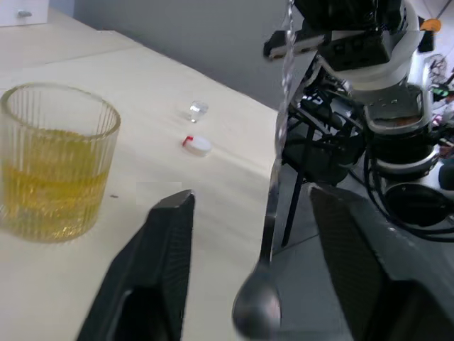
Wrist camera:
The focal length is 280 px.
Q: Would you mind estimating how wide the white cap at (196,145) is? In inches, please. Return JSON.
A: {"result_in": 1.5}
